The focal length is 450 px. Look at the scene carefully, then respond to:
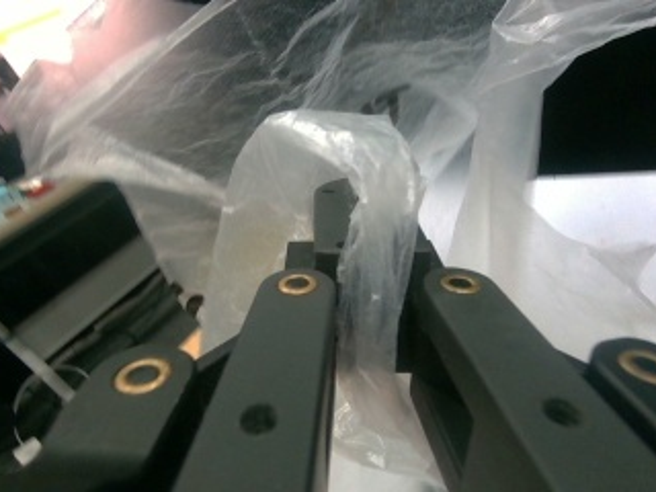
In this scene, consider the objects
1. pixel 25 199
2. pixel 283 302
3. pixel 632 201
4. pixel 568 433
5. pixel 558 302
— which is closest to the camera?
pixel 568 433

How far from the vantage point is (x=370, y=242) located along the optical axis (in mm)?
89

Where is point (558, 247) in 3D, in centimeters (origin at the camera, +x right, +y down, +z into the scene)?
(21.0, 0.1, 40.2)

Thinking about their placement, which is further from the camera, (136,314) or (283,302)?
(136,314)

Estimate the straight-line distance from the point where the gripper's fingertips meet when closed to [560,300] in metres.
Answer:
0.314

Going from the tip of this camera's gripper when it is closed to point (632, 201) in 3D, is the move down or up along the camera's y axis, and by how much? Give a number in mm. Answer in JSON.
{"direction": "up", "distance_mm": 39}

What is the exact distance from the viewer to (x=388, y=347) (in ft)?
0.292

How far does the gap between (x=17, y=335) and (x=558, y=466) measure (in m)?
1.719

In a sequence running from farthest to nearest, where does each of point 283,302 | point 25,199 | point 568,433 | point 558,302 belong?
point 25,199 → point 558,302 → point 283,302 → point 568,433

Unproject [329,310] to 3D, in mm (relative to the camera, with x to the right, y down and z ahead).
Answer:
(0, 11, 73)

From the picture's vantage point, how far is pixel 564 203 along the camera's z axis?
46.8 cm

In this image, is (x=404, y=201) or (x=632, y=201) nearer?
(x=404, y=201)

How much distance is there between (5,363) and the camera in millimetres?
1410

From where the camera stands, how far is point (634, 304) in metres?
0.338

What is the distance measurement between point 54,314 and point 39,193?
0.526 metres

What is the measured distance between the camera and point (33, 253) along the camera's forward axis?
144.1 centimetres

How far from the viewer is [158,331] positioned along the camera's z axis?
71.19 inches

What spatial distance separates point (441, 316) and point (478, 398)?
0.016 m

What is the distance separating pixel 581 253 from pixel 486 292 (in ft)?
1.223

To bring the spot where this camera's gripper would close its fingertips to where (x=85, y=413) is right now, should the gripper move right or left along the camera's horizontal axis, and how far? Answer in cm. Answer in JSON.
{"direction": "left", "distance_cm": 3.5}

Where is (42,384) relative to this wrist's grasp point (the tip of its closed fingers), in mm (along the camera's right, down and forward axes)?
(-972, 472, 1389)

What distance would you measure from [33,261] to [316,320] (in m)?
1.674

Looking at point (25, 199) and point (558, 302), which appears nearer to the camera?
point (558, 302)

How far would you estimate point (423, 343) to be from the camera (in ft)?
0.275

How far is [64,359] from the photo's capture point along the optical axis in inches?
73.53

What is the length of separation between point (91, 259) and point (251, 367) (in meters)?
1.743

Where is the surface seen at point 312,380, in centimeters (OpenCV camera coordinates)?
(-0.2, 1.7, 5.8)
